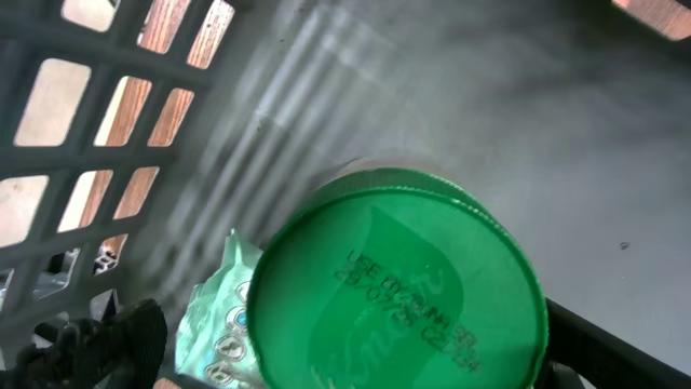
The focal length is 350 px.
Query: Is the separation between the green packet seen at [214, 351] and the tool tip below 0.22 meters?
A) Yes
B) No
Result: A) Yes
